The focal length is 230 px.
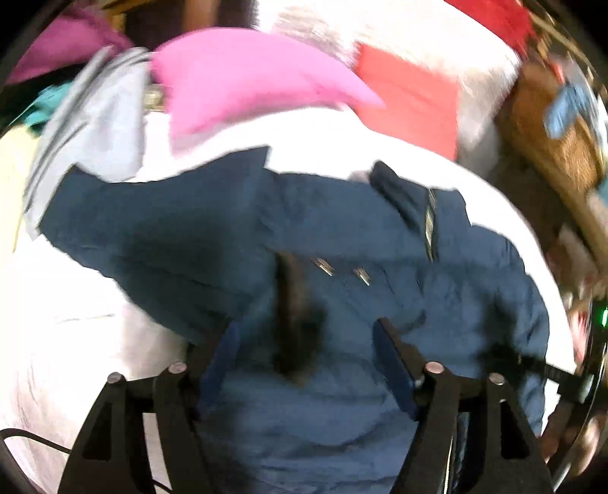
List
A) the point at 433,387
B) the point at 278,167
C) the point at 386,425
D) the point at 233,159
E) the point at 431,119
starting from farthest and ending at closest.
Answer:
the point at 431,119 → the point at 278,167 → the point at 233,159 → the point at 386,425 → the point at 433,387

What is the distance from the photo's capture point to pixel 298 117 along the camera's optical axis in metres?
0.38

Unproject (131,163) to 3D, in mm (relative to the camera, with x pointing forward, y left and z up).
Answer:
(298, 298, 168)

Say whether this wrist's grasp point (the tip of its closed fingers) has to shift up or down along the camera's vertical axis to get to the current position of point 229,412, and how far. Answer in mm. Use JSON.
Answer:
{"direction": "down", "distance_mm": 75}

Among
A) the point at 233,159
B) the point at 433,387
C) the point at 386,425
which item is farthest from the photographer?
the point at 233,159

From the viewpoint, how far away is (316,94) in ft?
1.11

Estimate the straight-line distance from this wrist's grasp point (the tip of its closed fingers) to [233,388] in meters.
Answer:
0.08

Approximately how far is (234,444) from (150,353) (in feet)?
0.34

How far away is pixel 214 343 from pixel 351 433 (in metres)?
0.14

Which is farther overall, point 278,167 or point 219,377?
point 278,167

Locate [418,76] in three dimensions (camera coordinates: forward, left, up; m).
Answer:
(0.533, -0.394, 0.628)

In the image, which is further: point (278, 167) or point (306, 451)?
point (278, 167)

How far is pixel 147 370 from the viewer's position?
0.15m

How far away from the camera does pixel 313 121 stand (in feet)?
1.30

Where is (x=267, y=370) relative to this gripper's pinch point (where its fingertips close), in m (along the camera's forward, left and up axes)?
(0.030, 0.026, -0.048)

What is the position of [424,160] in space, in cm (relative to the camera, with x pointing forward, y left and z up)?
(50.3, -31.4, 25.9)

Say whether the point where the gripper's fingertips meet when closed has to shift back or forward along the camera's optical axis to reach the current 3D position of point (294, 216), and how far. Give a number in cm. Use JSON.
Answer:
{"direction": "forward", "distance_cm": 9.1}

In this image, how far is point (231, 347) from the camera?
9.6cm

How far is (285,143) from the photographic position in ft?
1.28

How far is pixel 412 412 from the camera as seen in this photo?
0.06 metres

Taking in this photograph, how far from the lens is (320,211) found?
0.23 meters

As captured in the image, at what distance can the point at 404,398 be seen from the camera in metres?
0.07

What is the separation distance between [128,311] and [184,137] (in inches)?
13.21

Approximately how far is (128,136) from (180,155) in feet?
0.38

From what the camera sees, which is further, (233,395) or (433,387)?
(233,395)

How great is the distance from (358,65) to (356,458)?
0.90m

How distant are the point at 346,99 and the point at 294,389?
1.566 feet
